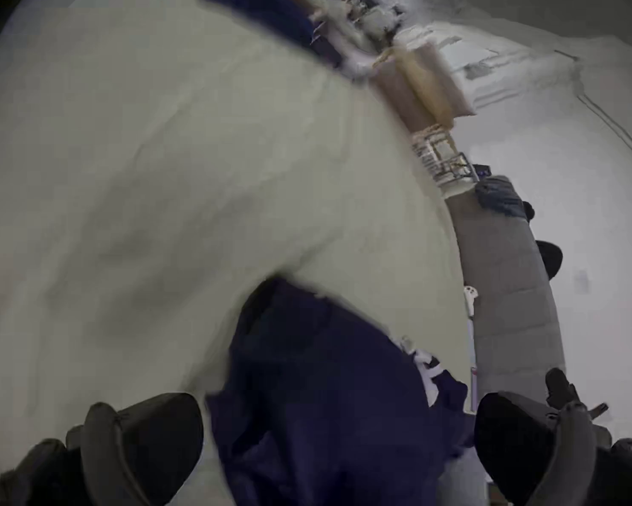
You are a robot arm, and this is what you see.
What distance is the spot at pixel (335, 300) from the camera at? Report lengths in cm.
The spot at pixel (335, 300) sits about 24.6 centimetres away.
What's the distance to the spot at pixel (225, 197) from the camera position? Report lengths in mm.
Close to 186 millimetres.
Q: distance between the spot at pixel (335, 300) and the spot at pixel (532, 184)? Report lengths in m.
Approximately 3.114 metres.
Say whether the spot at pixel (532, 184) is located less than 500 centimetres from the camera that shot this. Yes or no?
yes
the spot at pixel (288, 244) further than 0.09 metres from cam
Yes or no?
yes
